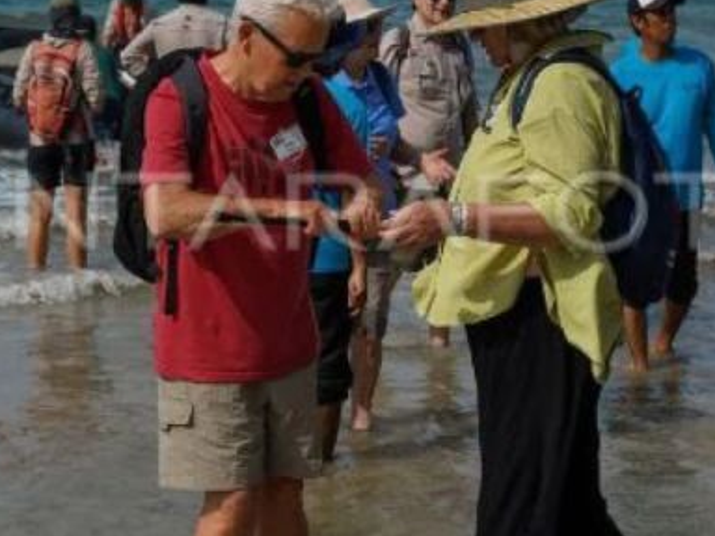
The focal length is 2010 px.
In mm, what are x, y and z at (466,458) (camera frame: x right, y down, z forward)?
(401, 702, 7403)

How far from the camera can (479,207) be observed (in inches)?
167

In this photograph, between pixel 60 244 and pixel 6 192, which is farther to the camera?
pixel 6 192

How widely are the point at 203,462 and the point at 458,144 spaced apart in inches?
148

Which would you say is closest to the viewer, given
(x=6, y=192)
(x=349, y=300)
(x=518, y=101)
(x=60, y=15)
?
(x=518, y=101)

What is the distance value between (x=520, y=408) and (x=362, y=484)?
2.64 m

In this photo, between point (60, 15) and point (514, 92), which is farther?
point (60, 15)

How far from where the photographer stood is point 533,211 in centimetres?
423

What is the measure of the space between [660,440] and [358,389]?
1175 mm

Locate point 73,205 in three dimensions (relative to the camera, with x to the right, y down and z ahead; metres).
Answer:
(-1.68, -0.37, 11.88)

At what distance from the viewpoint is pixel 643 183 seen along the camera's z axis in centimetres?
434

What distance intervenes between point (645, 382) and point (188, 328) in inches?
172

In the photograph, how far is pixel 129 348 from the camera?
9.67 m

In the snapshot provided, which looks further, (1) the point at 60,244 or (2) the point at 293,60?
(1) the point at 60,244

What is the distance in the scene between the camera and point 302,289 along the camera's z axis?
15.8ft

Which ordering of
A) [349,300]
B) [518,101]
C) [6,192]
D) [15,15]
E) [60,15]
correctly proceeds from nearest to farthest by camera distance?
[518,101] → [349,300] → [60,15] → [6,192] → [15,15]

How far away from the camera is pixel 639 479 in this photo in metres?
7.07

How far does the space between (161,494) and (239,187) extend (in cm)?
247

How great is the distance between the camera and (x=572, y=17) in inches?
176

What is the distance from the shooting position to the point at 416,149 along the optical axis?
7.88 m

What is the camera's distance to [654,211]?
4351 millimetres

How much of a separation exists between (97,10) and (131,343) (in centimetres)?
3884

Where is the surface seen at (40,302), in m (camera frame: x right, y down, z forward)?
(-1.73, 0.19, 10.96)
